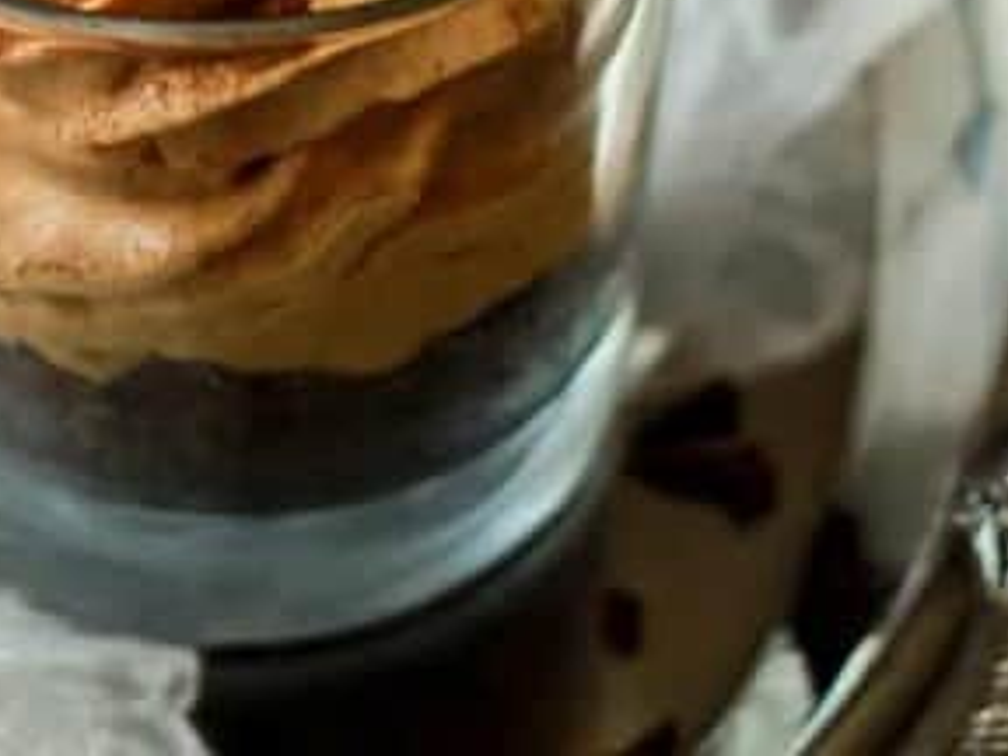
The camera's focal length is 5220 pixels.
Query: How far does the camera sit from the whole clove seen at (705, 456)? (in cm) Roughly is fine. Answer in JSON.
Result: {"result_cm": 42}
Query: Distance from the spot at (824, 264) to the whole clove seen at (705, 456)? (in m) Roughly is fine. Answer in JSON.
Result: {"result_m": 0.02}
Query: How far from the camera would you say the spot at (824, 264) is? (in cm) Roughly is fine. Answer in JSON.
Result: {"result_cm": 43}
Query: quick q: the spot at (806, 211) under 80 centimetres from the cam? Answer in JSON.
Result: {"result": true}
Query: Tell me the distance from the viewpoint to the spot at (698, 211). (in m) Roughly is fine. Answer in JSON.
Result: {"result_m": 0.43}
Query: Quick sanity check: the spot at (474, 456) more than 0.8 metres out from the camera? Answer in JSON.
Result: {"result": false}
